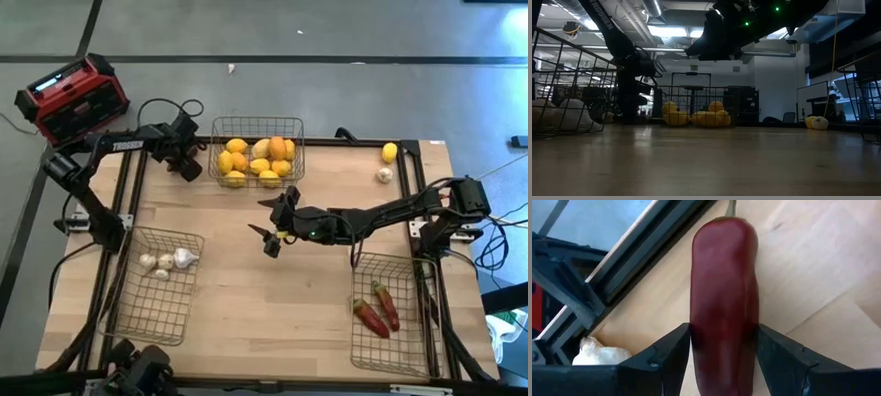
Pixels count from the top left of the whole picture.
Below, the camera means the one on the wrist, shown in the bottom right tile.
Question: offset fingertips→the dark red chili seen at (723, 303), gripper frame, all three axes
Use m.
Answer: Left by 0.001 meters, then up by 0.020 meters, then back by 0.005 meters

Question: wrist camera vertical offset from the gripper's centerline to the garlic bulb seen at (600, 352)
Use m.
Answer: Down by 0.023 meters

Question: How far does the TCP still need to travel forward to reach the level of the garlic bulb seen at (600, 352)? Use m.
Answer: 0.008 meters

